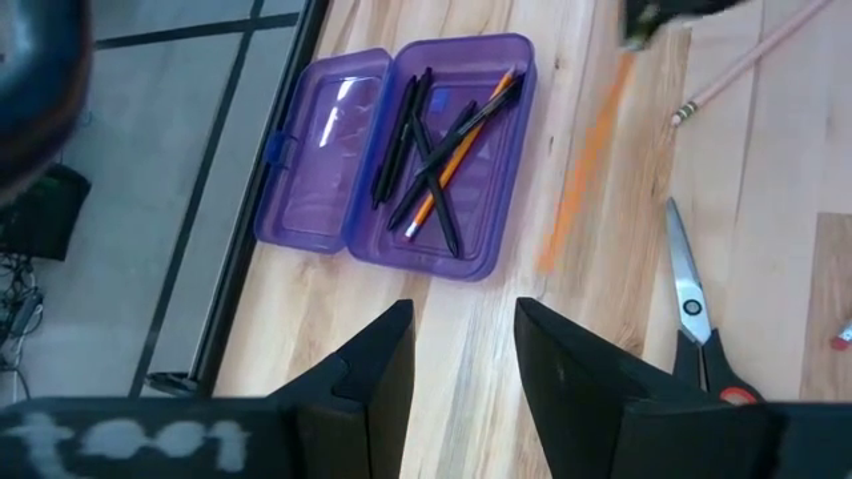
Operator: How far is the scissors at pixel <702, 367> from my fingertips?
Robot: 251 millimetres
Operator: The scissor blade at pixel <696, 327> on the left side of the tool?
Robot: no
Operator: The orange pencil at pixel <503, 84>: still ahead of the fingertips after they advance 200 millimetres in the direction they face?
Robot: yes
Operator: What horizontal-and-vertical displacement aligns the gripper with the orange pencil at pixel <503, 84>?
Robot: right 56 millimetres and up 58 millimetres
Operator: which way in the cam pic up or down so the jaws face the scissor blade at pixel <696, 327>
Robot: down
Operator: With respect to the TCP, which is closer, the pale wooden pencil at pixel <690, 108> or the box at pixel <317, 217>?
Robot: the pale wooden pencil
